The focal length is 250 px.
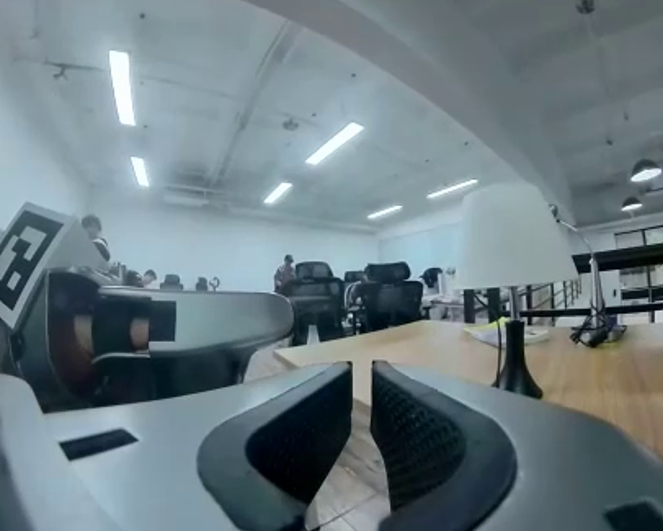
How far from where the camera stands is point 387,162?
5.01 meters

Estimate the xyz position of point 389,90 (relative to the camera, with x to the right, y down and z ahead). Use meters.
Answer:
(0.784, -2.492, 2.954)

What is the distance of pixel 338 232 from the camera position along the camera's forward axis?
6.46 m

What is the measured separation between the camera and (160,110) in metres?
2.88

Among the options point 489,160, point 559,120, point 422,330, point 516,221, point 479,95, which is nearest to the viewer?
point 516,221

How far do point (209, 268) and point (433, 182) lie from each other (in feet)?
18.58

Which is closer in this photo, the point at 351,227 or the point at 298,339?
the point at 298,339

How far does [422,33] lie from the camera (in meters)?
1.03

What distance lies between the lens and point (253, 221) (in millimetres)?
5819

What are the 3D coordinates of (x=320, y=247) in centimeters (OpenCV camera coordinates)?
(-27.6, -45.5, 630.7)

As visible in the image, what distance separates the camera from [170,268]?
4987 mm

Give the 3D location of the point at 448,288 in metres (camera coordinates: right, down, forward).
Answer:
(1.154, 0.243, 2.293)

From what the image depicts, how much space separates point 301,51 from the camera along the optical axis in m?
2.27

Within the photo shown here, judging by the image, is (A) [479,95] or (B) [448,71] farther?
(A) [479,95]

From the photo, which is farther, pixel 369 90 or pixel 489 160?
pixel 489 160

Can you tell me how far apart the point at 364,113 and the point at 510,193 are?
3901mm

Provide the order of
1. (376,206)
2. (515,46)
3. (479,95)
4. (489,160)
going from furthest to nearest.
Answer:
1. (376,206)
2. (489,160)
3. (515,46)
4. (479,95)

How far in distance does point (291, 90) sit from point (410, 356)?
3556 millimetres

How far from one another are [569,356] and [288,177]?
562.0cm

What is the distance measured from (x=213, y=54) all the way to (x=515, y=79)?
3832 millimetres

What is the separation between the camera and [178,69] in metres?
2.24

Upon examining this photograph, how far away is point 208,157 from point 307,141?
78.85 inches

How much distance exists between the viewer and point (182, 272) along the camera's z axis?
5.09m
